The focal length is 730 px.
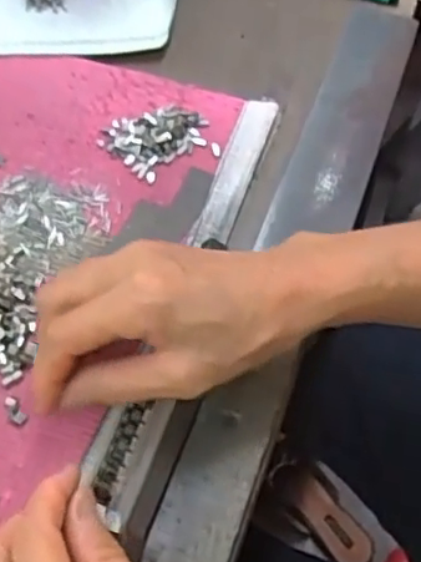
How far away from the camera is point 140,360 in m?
0.327

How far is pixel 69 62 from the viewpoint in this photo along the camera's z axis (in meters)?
0.484

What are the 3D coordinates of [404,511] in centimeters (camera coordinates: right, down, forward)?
(13.6, 16.1, 55.6)

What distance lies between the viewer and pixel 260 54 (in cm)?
50.7

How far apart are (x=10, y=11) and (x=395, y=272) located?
0.337 meters

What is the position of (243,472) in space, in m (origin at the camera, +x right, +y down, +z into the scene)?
(0.015, 0.091, 0.370)

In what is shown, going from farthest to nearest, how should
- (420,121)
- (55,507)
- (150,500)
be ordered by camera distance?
(420,121)
(150,500)
(55,507)

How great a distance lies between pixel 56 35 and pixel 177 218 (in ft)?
0.591

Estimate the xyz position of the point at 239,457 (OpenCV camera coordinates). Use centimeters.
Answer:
(1.4, 8.5, 37.4)

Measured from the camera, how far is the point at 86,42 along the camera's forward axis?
49.4 centimetres

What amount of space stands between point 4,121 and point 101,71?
0.244 feet

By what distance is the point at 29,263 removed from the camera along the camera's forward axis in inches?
16.04

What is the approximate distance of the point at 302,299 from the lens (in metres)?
0.328

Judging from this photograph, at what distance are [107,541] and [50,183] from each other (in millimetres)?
212

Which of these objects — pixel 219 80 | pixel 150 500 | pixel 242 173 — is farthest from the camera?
pixel 219 80

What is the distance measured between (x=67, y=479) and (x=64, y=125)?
0.770 feet

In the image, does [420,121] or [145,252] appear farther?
[420,121]

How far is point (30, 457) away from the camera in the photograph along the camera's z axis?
1.177 feet

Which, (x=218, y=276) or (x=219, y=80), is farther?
(x=219, y=80)

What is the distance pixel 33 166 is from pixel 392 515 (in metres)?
0.357

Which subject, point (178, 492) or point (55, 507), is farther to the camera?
point (178, 492)

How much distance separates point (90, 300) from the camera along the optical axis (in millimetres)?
315

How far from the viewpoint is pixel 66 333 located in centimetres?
31.6
